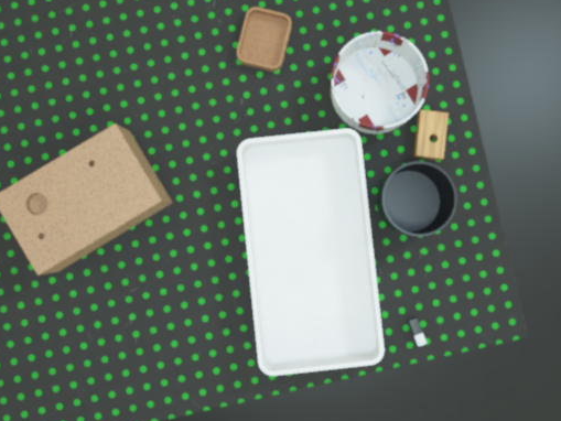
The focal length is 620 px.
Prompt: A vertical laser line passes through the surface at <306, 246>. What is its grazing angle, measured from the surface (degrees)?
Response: 90

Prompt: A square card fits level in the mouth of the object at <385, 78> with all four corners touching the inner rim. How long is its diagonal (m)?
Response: 0.118

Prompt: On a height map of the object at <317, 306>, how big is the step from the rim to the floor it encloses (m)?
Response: 0.043

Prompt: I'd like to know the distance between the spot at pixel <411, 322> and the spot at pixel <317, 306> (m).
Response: 0.125

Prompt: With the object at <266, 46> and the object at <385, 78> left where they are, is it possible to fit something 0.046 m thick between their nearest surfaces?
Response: Yes.

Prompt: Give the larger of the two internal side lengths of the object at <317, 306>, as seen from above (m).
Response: 0.290

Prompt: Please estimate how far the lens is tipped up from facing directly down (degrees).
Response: 3

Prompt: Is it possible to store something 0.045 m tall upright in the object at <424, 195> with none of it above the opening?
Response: Yes.

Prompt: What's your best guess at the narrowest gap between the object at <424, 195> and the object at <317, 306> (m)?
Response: 0.015

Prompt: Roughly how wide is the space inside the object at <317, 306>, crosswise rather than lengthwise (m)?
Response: 0.149

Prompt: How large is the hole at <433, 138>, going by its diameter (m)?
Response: 0.012

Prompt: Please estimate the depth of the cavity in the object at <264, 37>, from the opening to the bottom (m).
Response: 0.012

